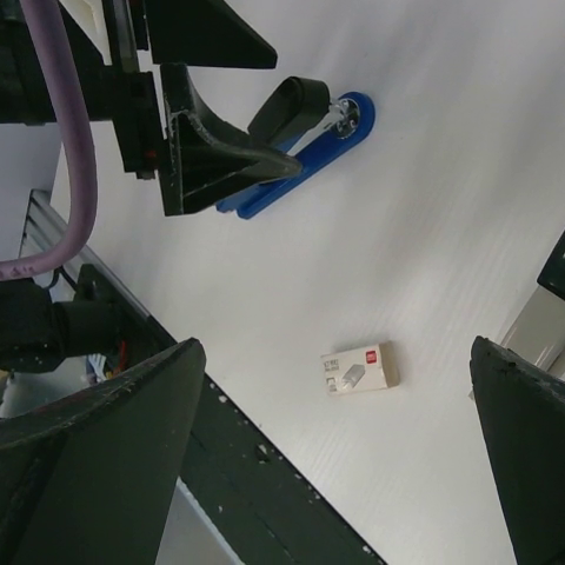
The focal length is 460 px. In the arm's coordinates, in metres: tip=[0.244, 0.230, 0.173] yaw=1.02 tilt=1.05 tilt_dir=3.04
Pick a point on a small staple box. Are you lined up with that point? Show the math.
Small staple box: pixel (360, 370)
Going straight down, the gripper lands at: (496, 325)
Offset right in the picture ≈ -0.090 m
Offset up in the picture ≈ -0.034 m
Picture right, in the arm's axes = (cos(yaw), sin(yaw)) = (cos(1.02), sin(1.02)) = (0.523, 0.852)
Picture up, in the arm's axes = (-sin(yaw), cos(yaw)) = (-0.852, 0.523)
Move = offset right × picture right + offset up × picture up = -0.090 × (0.523, 0.852) + (-0.034) × (-0.852, 0.523) = (-0.018, -0.094) m
New position = tip + move = (0.244, 0.230) + (-0.018, -0.094) = (0.226, 0.136) m
Length of the move = √((-0.018)² + (-0.094)²) = 0.096 m
Lined up (within 0.02 m)? 0.096 ≥ 0.02, so no
